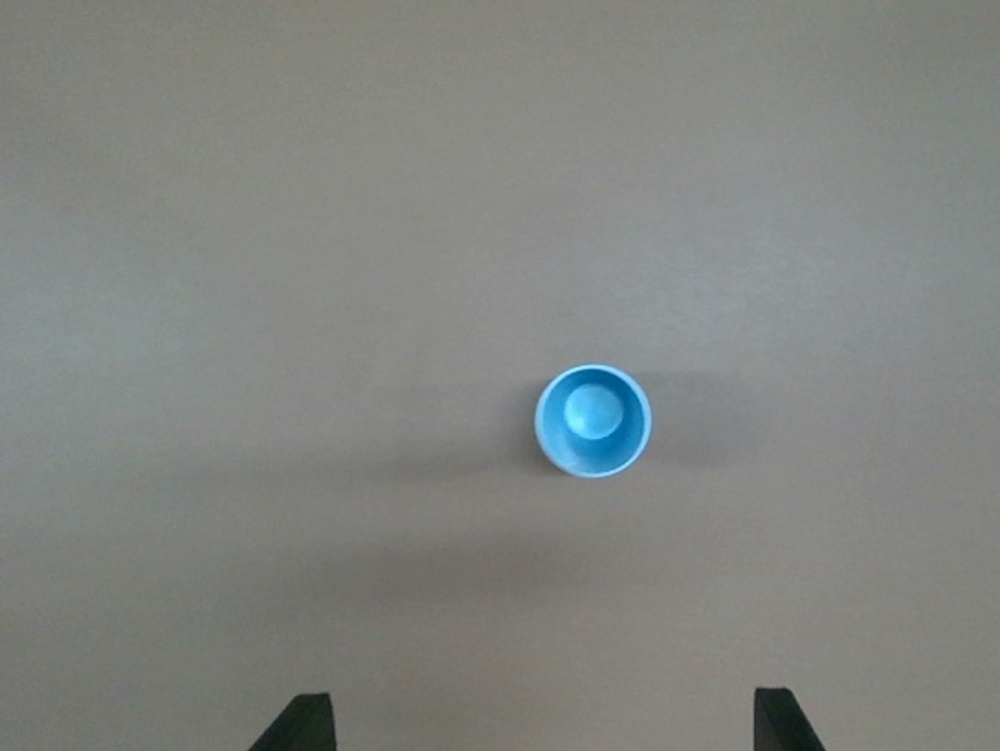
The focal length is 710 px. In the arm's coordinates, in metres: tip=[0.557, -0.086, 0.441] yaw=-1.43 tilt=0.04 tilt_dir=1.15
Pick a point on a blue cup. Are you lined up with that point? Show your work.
Blue cup: at (593, 414)
Going straight down, the gripper lands at: (588, 476)
Offset right in the image ≈ 0.003 m
Offset up in the image ≈ 0.044 m
Image right, in the arm's axes = (cos(yaw), sin(yaw)) = (cos(-1.43), sin(-1.43)) = (0.140, -0.990)
Image up, in the arm's axes = (-sin(yaw), cos(yaw)) = (0.990, 0.140)
Move = offset right × image right + offset up × image up = 0.003 × (0.140, -0.990) + 0.044 × (0.990, 0.140) = (0.044, 0.003) m
New position = tip + move = (0.557, -0.086) + (0.044, 0.003) = (0.601, -0.083) m
Distance to move = √(0.044² + 0.003²) = 0.044 m
Lined up (within 0.02 m)? 0.044 ≥ 0.02, so no
